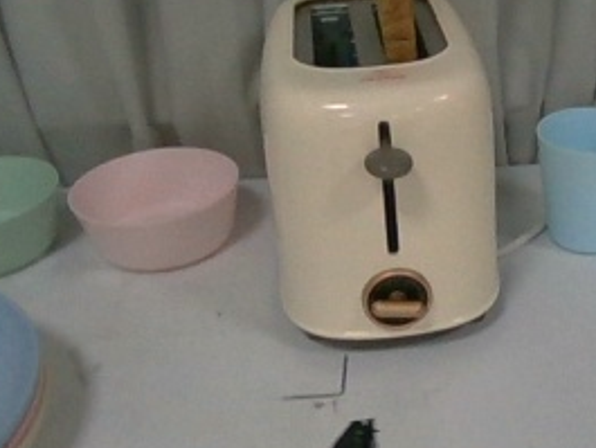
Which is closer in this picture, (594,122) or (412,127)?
(412,127)

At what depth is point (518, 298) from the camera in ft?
1.850

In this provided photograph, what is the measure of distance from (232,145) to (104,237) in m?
0.141

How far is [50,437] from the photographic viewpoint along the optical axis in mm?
503

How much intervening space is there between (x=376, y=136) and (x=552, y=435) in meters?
0.181

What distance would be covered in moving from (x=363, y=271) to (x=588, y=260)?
189 mm

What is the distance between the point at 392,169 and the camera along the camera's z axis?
1.468ft

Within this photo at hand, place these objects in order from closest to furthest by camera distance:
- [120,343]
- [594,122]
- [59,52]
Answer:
1. [120,343]
2. [594,122]
3. [59,52]

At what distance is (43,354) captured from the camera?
0.519m

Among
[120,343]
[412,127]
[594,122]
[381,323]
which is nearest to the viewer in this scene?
[412,127]

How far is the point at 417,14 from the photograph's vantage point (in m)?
0.582

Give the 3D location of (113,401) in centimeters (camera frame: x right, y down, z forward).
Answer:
(-10.2, 10.0, 52.3)

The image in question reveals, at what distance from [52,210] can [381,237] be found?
0.285m

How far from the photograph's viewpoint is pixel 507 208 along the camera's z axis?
2.167 ft

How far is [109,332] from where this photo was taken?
22.98 inches

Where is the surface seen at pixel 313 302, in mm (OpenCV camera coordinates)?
(10, 45, 518)

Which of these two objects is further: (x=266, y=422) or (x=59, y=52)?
(x=59, y=52)

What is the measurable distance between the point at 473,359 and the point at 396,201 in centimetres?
11.0

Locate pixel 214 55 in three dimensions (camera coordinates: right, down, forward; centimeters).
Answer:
(-5.9, -12.4, 67.7)

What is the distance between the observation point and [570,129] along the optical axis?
2.051ft

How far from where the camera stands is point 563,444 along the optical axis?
0.445m

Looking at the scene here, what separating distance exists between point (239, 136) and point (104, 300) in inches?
6.97

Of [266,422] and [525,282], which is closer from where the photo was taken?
[266,422]
